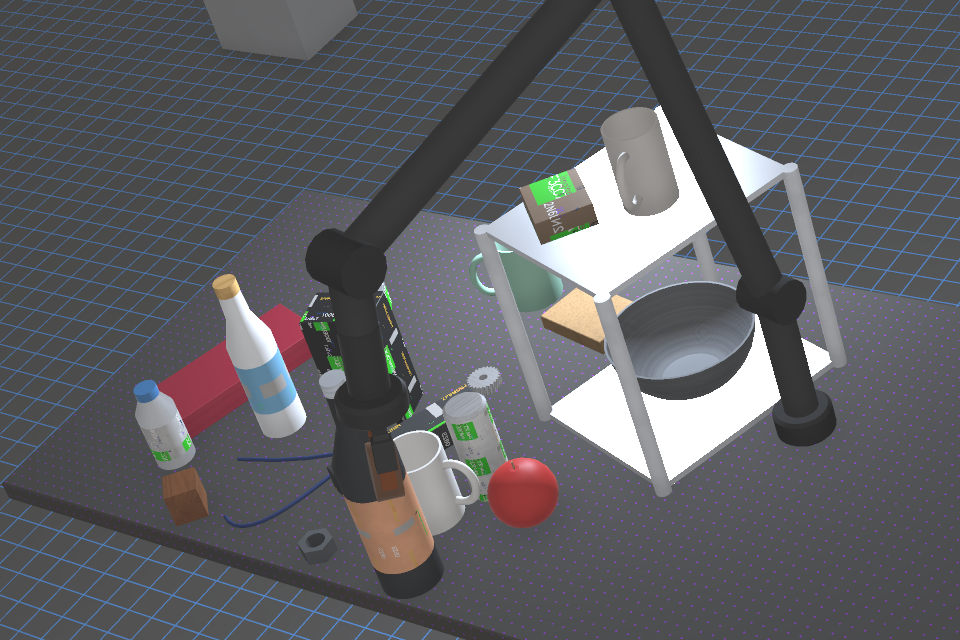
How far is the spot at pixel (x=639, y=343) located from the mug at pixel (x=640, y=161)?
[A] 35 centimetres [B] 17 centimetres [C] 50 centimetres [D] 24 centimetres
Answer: [A] 35 centimetres
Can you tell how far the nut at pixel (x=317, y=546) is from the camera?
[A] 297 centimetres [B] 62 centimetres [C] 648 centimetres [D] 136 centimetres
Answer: [A] 297 centimetres
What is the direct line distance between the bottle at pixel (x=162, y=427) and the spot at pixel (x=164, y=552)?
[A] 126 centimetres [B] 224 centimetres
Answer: [A] 126 centimetres
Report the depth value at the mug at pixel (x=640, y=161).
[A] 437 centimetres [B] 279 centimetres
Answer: [B] 279 centimetres
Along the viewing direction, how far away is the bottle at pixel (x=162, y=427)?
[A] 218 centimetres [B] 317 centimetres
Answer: [B] 317 centimetres
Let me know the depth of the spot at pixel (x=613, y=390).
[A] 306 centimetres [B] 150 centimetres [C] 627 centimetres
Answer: [A] 306 centimetres
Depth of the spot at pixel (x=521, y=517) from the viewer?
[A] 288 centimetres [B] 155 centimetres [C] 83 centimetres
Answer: [A] 288 centimetres
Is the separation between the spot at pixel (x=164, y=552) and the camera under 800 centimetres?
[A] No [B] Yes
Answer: [B] Yes
